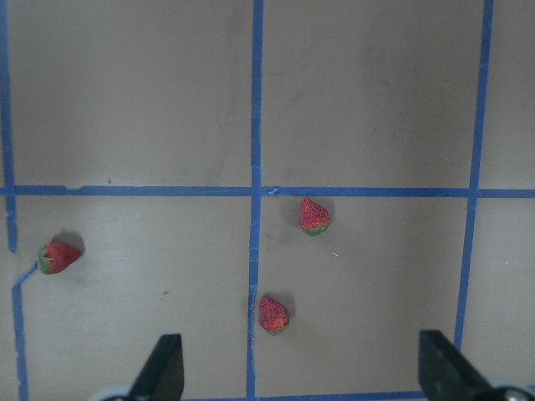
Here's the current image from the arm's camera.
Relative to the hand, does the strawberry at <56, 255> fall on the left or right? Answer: left
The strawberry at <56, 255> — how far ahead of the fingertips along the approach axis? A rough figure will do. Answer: 21 cm
